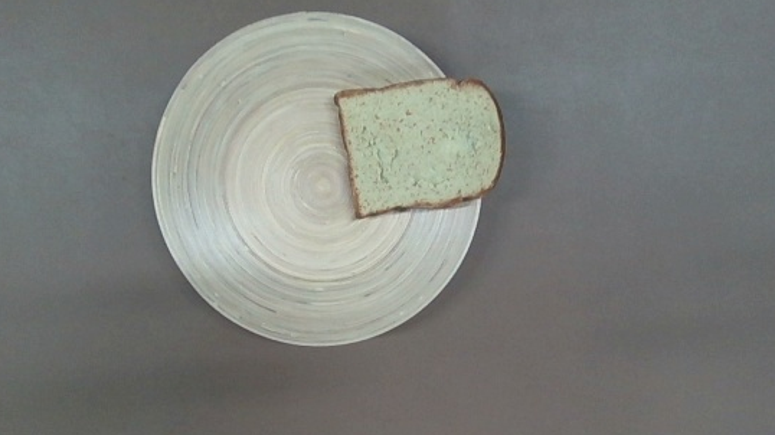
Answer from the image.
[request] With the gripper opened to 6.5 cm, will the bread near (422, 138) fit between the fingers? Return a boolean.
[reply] False
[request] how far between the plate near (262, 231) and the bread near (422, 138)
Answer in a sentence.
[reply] It comes to 17.8 cm.
